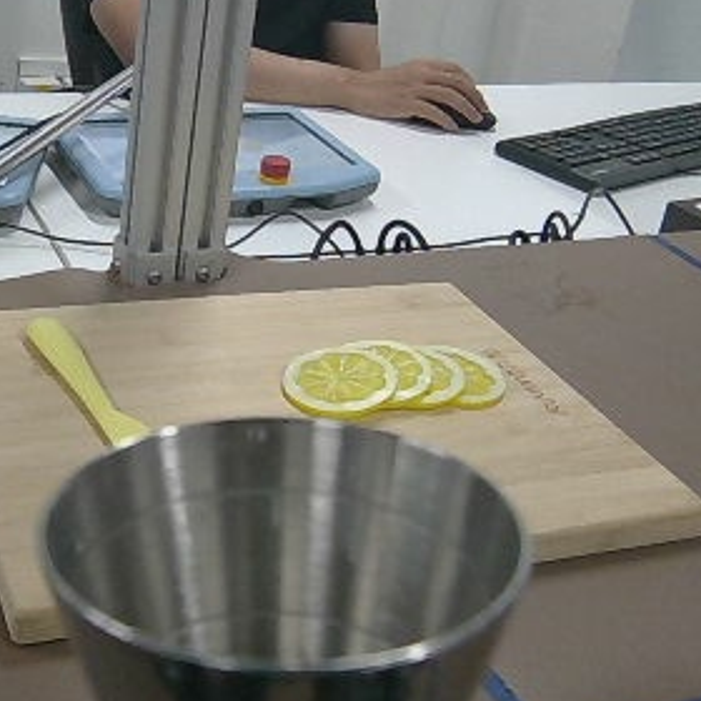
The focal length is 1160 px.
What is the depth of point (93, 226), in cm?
105.6
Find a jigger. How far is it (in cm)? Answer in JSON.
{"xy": [289, 592], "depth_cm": 14.7}
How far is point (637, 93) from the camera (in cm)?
164.3
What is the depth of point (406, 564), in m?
0.138
